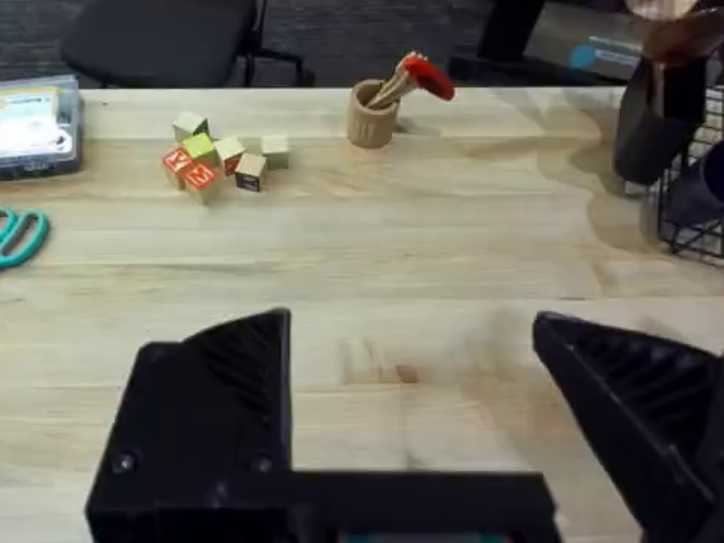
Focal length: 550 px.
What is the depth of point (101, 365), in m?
0.55
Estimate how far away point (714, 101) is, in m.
0.71
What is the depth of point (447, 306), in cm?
57.8
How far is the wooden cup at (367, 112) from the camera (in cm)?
64.0
